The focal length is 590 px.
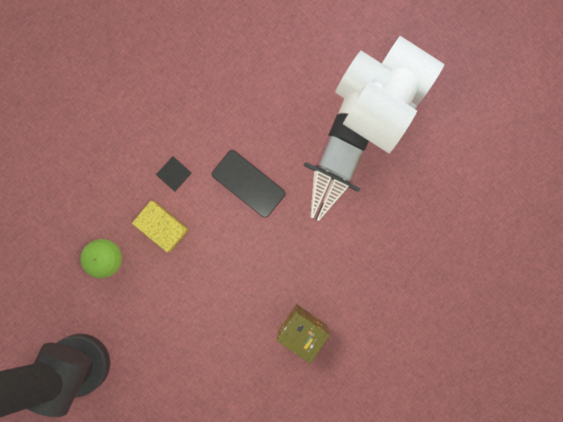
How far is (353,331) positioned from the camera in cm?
123.0

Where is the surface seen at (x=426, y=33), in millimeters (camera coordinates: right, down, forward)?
(308, -377, 1242)

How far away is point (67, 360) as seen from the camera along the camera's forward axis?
3.563 feet

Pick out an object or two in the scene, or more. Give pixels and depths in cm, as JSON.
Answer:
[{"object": "box", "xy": [303, 333], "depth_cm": 111.3}, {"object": "tile", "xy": [173, 173], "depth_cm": 124.6}, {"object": "sponge", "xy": [160, 226], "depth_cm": 120.8}, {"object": "phone", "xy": [248, 184], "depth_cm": 123.7}]

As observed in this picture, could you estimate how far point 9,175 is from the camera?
126.0cm

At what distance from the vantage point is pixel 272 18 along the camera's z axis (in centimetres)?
125.3

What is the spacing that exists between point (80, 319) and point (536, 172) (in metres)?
1.003

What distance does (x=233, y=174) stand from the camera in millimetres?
1238

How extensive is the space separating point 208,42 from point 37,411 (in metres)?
0.782

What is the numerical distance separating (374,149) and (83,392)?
772 millimetres

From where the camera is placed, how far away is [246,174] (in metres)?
1.237

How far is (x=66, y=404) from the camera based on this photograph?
1.098 m

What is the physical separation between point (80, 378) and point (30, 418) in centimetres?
23.6

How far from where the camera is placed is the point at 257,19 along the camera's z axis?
4.113 ft

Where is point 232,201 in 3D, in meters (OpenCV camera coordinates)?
(-0.102, -0.019, 1.245)
